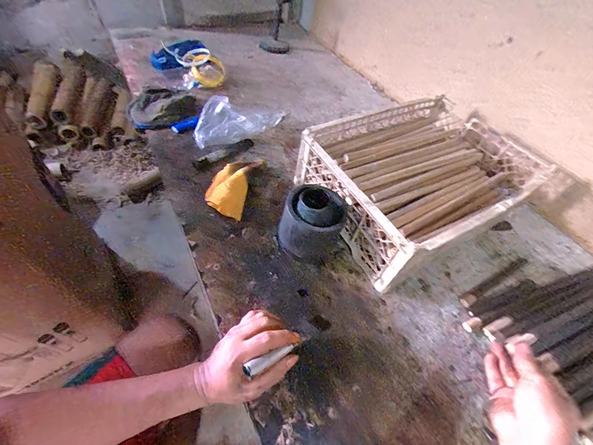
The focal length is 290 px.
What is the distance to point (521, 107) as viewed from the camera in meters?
0.640

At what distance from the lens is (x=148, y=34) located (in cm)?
91.6

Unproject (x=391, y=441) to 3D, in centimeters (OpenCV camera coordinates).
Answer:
(12.3, 28.3, 37.9)

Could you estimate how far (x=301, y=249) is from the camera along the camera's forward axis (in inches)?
19.66

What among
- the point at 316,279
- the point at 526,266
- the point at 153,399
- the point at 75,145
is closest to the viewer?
the point at 153,399

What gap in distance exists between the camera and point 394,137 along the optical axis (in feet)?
2.032

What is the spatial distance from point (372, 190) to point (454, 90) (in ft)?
1.478

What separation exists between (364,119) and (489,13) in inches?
14.44

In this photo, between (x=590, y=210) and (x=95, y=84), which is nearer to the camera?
(x=590, y=210)

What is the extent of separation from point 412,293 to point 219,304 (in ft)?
1.067

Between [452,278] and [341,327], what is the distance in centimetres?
24.4

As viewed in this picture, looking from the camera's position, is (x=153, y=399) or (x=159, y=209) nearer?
(x=153, y=399)

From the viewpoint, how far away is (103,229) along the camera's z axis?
110.1 cm

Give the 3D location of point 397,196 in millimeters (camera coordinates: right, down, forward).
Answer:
(184, -48, 533)

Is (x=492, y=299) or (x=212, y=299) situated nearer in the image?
(x=212, y=299)

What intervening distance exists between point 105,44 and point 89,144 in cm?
40.8

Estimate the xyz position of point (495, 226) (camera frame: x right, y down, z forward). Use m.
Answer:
(0.430, 0.008, 0.631)

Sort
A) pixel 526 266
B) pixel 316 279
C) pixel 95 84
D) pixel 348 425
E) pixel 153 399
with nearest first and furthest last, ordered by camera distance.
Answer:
pixel 153 399
pixel 348 425
pixel 316 279
pixel 526 266
pixel 95 84

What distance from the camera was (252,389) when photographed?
0.348 m

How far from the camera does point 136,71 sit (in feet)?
2.755

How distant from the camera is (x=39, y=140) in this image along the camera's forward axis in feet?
3.938

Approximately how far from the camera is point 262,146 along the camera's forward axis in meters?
0.700

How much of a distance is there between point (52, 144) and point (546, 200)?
5.654 feet
